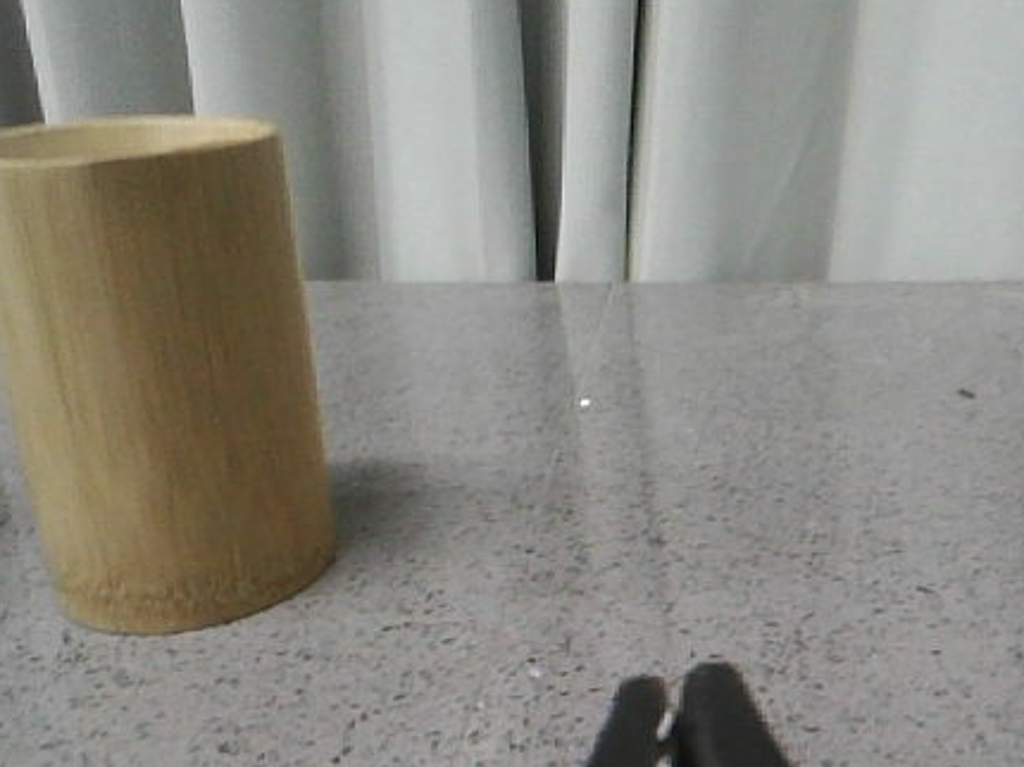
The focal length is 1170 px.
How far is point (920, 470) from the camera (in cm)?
42.4
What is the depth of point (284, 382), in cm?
32.7
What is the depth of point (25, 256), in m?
0.28
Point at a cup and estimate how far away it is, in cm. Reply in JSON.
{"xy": [132, 239], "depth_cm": 28.6}
